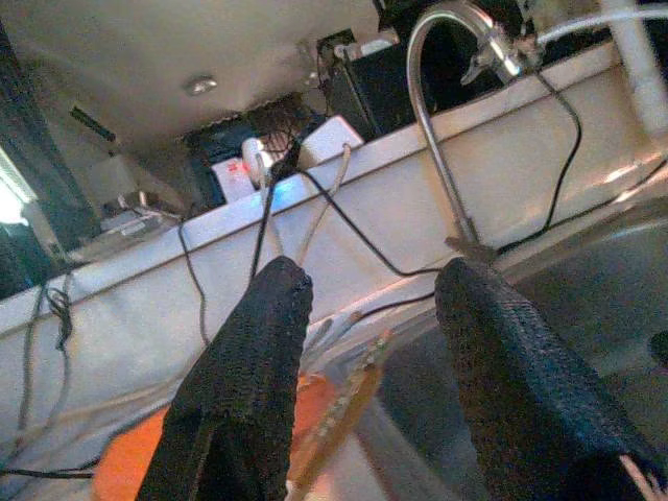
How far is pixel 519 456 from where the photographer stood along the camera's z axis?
63mm

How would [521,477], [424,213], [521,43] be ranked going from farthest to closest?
[424,213] > [521,43] > [521,477]

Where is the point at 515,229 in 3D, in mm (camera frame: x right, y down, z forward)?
(278, -35, 657)

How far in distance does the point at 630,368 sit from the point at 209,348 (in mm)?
639

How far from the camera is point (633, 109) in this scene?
2.184 feet

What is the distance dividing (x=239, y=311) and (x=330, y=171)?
0.49 m

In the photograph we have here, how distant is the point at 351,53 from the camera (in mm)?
694

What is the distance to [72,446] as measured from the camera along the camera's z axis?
0.52 metres

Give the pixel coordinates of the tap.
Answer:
(416, 81)

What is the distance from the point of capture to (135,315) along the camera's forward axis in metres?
0.53

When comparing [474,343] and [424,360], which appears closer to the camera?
[474,343]

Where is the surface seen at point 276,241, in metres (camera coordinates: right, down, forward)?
(-0.079, -0.013, 0.548)

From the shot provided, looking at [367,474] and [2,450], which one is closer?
[367,474]

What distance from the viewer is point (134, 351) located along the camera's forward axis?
530 millimetres

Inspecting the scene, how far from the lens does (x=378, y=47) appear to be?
0.68 m

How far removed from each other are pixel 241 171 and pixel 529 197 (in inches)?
17.52

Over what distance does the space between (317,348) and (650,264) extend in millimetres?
451

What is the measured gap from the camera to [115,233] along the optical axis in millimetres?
485
